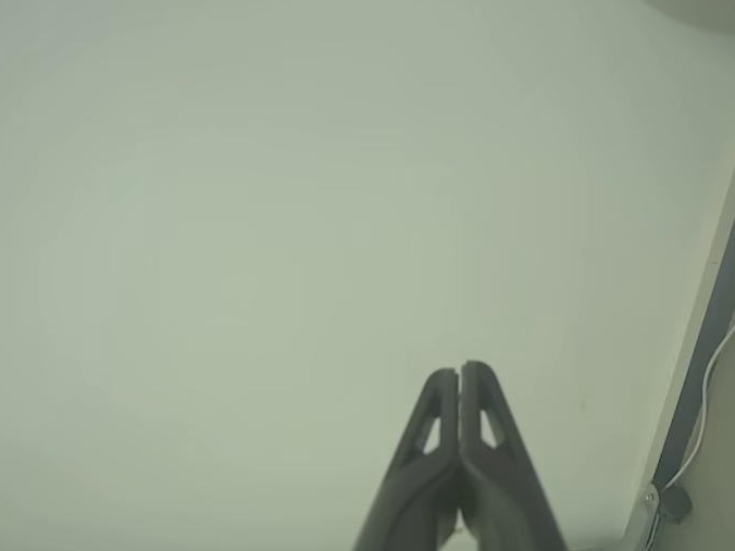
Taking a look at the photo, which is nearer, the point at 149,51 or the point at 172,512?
the point at 149,51

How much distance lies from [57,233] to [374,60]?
0.459 meters

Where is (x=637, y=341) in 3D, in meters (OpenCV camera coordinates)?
(0.435, 0.104, 0.813)

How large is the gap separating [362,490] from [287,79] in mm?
668

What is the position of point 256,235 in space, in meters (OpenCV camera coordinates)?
(-0.148, -0.053, 0.750)

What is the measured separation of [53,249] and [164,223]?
0.150m

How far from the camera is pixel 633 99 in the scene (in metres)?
0.660

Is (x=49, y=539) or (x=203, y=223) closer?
(x=203, y=223)

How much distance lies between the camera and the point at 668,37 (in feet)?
2.062

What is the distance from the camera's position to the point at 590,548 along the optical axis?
40.15 inches

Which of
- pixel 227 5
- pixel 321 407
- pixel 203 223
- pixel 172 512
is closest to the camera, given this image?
pixel 227 5

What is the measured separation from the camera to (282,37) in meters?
0.648

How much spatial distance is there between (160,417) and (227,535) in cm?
28.8

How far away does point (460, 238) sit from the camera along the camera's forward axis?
0.745 m

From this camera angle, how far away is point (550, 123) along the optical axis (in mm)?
676

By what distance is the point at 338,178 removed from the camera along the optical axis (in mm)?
715

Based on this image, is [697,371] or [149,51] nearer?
[149,51]

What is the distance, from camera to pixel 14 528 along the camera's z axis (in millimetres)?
992

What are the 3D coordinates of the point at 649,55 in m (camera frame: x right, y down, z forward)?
(0.345, -0.274, 0.640)

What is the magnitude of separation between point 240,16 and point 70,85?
21.0cm

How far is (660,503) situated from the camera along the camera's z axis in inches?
35.04

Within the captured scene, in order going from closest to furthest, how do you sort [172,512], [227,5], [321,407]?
[227,5]
[321,407]
[172,512]

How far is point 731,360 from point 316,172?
0.692m
